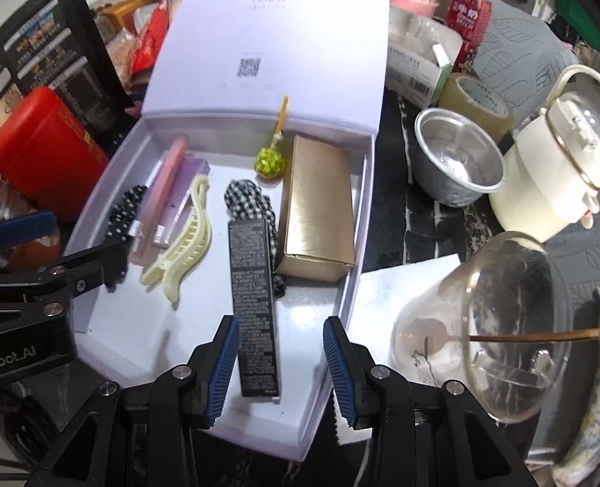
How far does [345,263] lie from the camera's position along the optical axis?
0.498 ft

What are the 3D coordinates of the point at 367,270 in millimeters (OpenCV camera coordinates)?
(53, 21, 195)

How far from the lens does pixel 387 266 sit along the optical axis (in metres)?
0.196

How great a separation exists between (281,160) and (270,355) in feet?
0.496

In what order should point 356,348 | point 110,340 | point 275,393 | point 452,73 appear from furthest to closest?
point 452,73 > point 110,340 > point 275,393 > point 356,348

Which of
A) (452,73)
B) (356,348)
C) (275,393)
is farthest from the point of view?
(452,73)

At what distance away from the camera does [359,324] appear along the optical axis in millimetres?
177

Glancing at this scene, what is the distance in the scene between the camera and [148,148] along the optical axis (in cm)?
22.0

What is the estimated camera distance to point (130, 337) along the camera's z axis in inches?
6.82

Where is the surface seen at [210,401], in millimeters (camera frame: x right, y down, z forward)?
(-26, 47, 63)

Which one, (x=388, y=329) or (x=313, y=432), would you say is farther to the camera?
(x=388, y=329)

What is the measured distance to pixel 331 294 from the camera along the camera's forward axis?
186mm

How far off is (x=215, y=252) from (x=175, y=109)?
13.8cm

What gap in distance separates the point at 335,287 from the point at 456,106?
10.37 inches

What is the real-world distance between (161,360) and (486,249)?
22.2cm

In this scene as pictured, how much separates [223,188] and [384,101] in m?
0.224

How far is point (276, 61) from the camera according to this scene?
0.173 m

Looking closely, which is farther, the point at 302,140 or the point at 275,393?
the point at 302,140

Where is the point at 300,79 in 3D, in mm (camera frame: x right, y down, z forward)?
(2, -129, 174)

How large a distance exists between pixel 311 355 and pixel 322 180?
122 mm

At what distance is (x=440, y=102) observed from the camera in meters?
0.265

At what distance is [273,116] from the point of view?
0.184 meters

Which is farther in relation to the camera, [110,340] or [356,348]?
[110,340]
